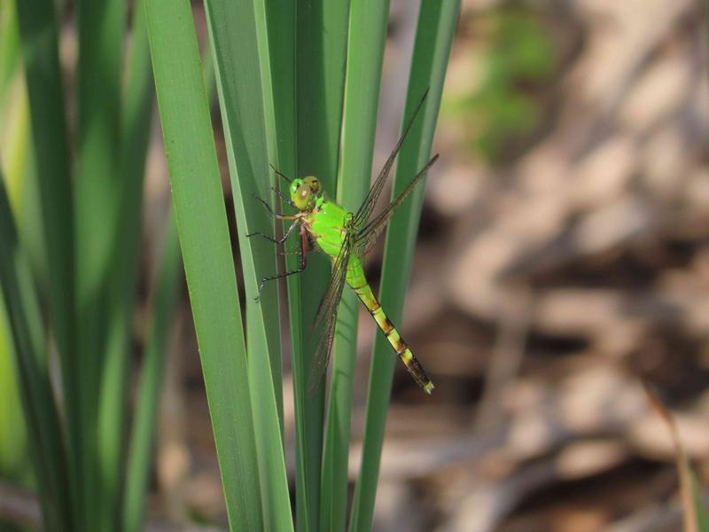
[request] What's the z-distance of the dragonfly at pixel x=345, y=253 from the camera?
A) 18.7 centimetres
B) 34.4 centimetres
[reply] A) 18.7 centimetres
